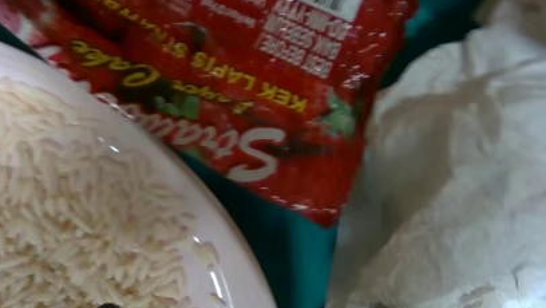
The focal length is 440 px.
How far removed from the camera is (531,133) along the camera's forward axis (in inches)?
3.28

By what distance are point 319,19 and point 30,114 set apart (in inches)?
2.78

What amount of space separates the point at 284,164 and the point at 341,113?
1.7 centimetres

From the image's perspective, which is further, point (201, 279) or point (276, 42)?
point (201, 279)

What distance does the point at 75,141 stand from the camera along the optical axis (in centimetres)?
10.4

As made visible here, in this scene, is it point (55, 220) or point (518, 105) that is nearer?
point (518, 105)

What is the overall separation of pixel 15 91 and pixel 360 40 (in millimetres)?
81

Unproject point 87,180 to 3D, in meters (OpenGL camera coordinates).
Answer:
(-0.046, -0.007, -0.106)

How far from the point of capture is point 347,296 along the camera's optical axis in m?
0.097

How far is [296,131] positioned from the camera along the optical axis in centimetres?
9.4

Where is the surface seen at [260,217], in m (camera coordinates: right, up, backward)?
(-0.004, -0.017, -0.119)

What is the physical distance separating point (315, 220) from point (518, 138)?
4.2 cm

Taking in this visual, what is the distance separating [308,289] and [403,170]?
5.2cm

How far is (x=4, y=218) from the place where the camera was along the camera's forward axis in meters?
0.102

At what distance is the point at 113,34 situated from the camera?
0.085 meters

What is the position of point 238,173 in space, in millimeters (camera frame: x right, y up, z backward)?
(-7, -4, -89)

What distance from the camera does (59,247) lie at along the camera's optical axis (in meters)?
0.104

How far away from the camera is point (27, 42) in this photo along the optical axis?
7.6 cm

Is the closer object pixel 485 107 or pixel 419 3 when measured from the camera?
pixel 485 107

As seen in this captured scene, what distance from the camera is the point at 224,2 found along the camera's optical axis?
0.297 ft

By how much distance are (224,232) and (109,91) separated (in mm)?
49
